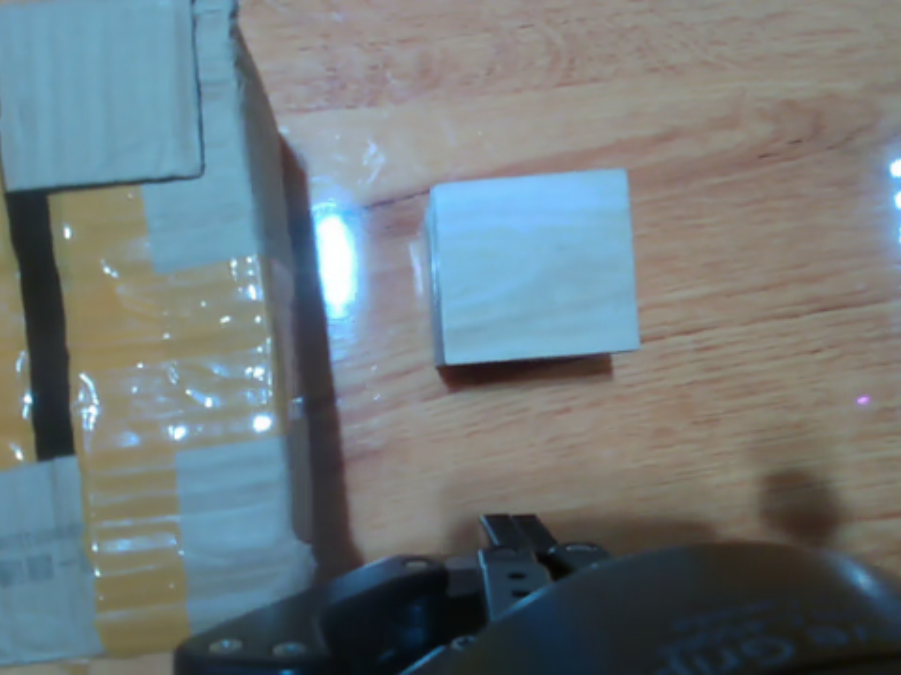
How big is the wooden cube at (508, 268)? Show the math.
Physical size: about 6.3 cm
Endpoints: (431, 275), (633, 259)
Size in pixels = sqrt((633 - 431)^2 + (275 - 259)^2) = 203 px
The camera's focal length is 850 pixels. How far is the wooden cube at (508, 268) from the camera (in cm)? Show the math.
Distance from the camera = focal length * physical size / size in pixels = 850 * 6.3 / 203 = 26.4 cm
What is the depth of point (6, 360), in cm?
21.0
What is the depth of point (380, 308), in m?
0.324
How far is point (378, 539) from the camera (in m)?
0.320
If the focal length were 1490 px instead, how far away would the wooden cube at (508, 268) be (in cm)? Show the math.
Distance from the camera = focal length * physical size / size in pixels = 1490 * 6.3 / 203 = 46.2 cm
